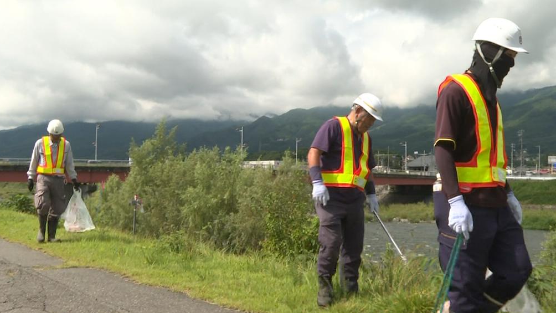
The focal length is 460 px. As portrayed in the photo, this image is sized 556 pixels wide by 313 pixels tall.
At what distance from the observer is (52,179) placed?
823cm

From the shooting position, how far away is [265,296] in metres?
4.48

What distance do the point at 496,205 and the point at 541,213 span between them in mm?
33787

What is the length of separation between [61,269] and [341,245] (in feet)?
11.8

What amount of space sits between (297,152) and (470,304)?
8.46 meters

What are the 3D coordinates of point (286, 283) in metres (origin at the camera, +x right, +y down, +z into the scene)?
(0.10, 1.38, 5.01)

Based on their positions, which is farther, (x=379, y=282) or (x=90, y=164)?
(x=90, y=164)

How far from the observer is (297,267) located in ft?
19.3

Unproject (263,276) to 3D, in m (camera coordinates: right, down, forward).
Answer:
(-0.16, 1.41, 5.46)

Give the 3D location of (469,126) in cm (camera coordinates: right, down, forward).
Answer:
(121, -19, 285)

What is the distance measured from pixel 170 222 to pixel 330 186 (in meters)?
9.11

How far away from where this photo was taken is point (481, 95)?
2869 mm

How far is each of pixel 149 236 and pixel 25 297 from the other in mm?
6506

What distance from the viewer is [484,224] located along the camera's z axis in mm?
2787

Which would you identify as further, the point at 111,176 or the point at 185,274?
the point at 111,176

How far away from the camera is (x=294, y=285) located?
4968 mm

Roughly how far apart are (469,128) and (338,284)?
7.88 ft

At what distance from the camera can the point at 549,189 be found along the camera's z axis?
42.0 meters

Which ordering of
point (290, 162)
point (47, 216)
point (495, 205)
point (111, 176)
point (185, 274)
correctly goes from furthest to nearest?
point (111, 176)
point (290, 162)
point (47, 216)
point (185, 274)
point (495, 205)

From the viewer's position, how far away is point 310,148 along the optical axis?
457cm

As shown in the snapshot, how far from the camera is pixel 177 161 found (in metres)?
14.0

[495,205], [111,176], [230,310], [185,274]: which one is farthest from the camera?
[111,176]
